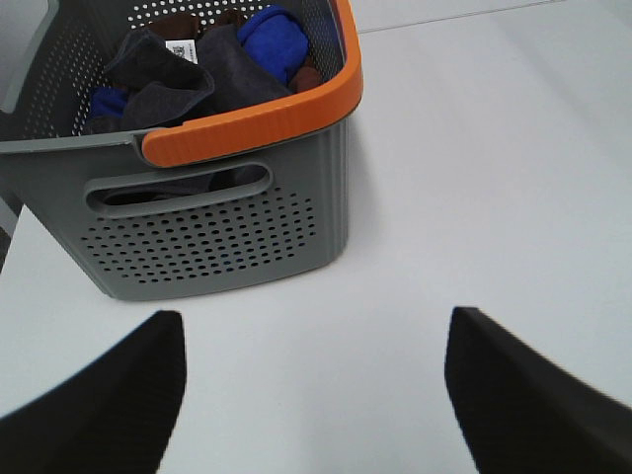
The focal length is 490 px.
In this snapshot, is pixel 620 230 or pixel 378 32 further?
pixel 378 32

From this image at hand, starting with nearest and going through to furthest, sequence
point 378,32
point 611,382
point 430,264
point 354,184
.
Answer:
1. point 611,382
2. point 430,264
3. point 354,184
4. point 378,32

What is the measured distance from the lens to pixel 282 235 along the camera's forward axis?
382 mm

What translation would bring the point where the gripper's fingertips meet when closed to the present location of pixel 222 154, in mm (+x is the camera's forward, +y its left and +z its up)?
(174, 55, 68)

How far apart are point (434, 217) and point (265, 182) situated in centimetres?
20.5

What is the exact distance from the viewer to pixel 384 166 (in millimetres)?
522

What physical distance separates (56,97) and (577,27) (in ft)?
2.142

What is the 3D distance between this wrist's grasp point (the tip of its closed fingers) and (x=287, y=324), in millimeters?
292

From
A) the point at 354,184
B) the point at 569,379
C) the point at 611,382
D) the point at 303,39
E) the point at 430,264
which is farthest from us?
the point at 303,39

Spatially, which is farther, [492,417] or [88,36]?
[88,36]

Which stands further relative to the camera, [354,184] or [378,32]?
[378,32]

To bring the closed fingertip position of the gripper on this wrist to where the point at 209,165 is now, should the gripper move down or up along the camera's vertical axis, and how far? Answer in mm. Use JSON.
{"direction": "up", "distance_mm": 63}

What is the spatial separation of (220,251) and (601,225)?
34.1 cm

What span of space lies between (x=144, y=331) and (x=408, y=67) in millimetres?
603

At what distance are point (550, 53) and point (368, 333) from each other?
469 millimetres

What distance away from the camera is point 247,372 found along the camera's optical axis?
14.98 inches

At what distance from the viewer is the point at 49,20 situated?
1.514 feet

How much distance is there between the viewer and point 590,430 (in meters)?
0.069

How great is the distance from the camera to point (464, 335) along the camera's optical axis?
10.8cm

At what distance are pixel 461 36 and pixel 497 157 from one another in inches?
9.88

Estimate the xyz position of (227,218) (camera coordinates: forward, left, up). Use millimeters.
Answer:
(351, 62, -3)

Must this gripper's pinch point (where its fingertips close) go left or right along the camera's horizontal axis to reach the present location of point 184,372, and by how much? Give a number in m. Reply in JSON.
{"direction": "left", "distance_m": 0.032}

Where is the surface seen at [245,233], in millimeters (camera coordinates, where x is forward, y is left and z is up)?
(368, 52, -14)

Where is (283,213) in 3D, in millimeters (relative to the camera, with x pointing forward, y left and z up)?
(361, 22, 1)

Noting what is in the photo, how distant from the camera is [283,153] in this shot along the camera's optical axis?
315mm

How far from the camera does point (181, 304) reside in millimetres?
427

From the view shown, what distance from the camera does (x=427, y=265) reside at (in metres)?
0.434
